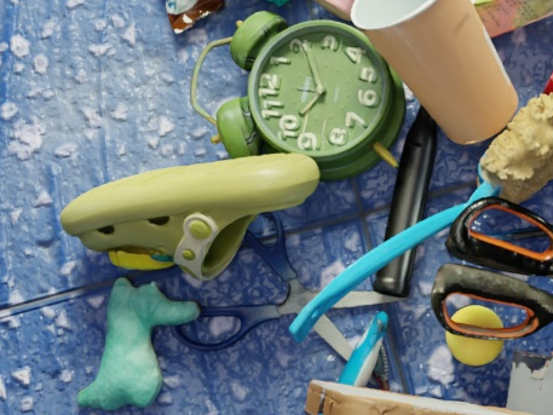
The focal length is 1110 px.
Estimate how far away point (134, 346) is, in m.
0.76
